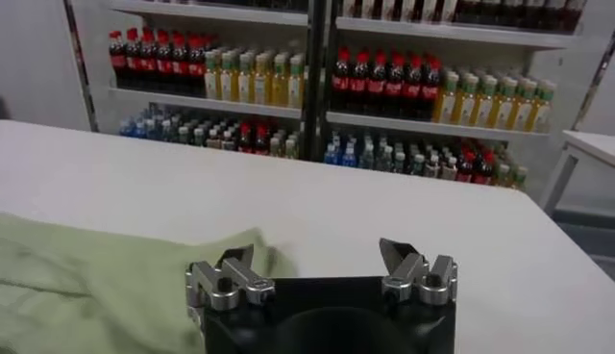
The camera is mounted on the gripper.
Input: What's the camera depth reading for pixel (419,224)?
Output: 48.0 centimeters.
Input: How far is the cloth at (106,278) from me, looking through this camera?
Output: 33.6 centimeters.
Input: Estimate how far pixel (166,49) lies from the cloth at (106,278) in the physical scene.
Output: 124.7 centimeters.
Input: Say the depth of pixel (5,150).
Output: 58.5 centimeters.
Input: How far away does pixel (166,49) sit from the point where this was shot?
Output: 132.6 centimeters.
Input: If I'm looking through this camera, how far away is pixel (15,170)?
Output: 52.4 centimeters.
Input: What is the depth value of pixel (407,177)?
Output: 62.3 centimeters.
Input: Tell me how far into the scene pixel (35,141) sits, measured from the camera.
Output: 63.0 centimeters.
